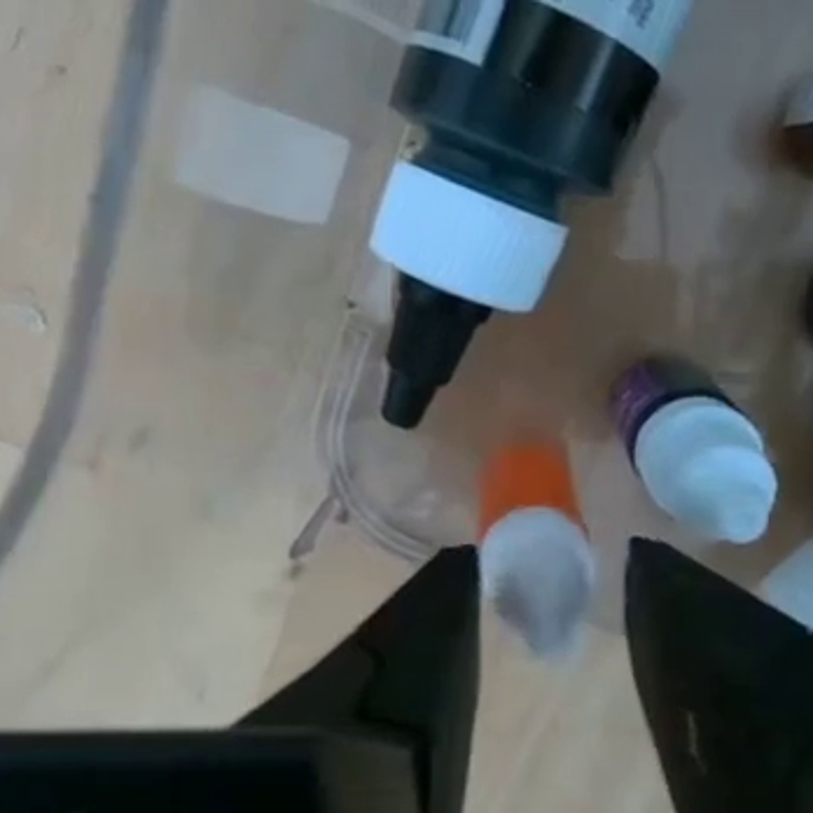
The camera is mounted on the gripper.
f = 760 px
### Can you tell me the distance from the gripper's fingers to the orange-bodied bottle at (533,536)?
4 mm

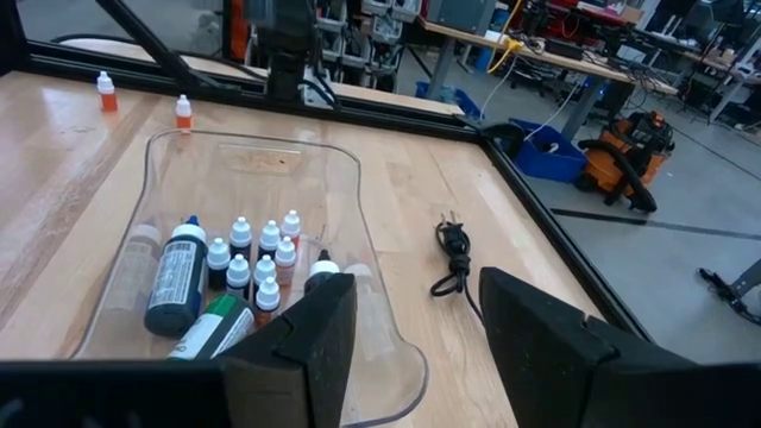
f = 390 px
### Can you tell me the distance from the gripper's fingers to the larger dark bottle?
235 mm

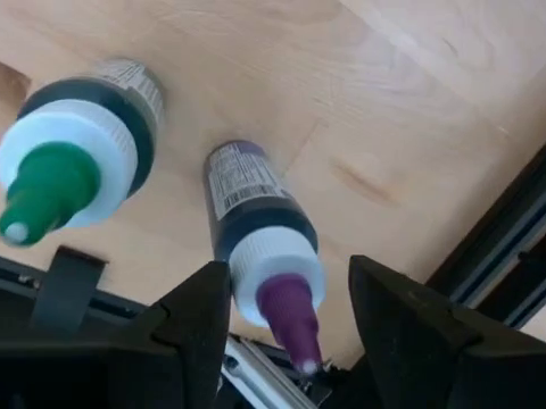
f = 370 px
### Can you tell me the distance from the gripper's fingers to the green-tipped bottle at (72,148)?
66 mm

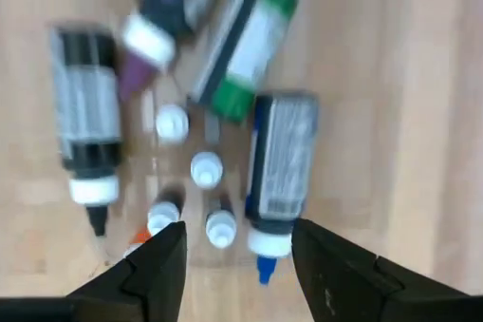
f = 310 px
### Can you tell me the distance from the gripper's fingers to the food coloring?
70 mm

